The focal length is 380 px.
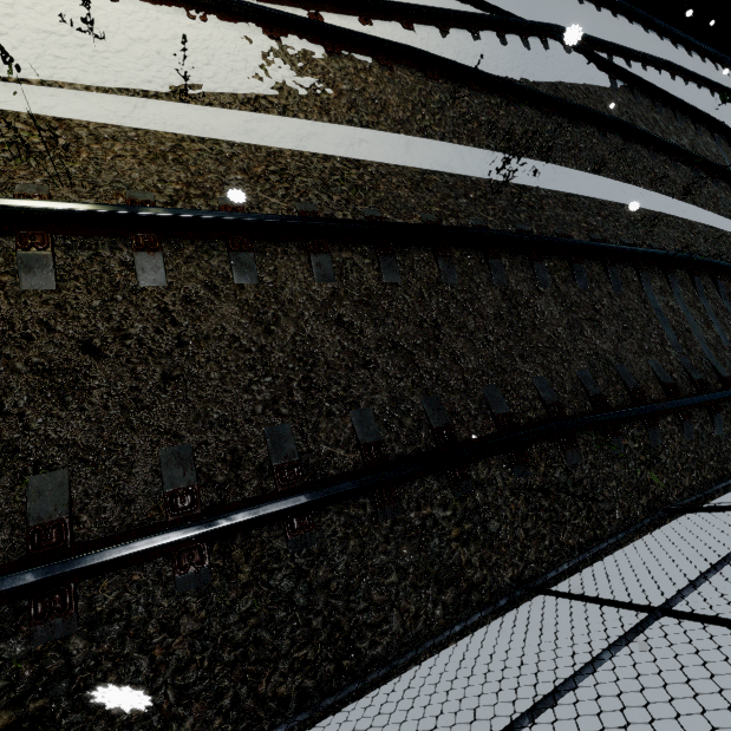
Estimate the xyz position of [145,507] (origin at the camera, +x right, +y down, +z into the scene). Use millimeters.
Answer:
(-1233, 795, 2118)

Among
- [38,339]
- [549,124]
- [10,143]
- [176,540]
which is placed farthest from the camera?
[549,124]

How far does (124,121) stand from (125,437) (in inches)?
108

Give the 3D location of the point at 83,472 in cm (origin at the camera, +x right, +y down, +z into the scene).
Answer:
(-155, 59, 207)

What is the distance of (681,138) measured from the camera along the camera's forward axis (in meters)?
8.51

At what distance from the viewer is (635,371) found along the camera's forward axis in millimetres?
4436

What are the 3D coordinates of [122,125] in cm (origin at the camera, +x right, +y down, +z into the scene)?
(-203, -199, 314)

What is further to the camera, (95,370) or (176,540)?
(95,370)

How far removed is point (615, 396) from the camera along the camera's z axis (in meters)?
4.11

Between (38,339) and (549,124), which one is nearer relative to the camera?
(38,339)

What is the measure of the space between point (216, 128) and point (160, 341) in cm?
231

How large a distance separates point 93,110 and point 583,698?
6.00m

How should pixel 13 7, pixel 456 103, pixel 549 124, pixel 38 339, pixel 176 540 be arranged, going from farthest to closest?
pixel 549 124 → pixel 456 103 → pixel 13 7 → pixel 38 339 → pixel 176 540

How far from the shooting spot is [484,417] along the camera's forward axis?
330 centimetres

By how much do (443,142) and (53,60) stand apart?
4.03 meters

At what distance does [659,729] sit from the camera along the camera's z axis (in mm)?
2970

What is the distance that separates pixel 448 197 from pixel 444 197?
55 millimetres

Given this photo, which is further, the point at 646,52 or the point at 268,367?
the point at 646,52

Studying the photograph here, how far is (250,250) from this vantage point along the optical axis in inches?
117

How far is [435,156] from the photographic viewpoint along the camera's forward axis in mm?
4752

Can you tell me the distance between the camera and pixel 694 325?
5.43 metres

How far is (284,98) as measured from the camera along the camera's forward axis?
13.0ft

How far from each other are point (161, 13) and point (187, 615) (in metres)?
5.01
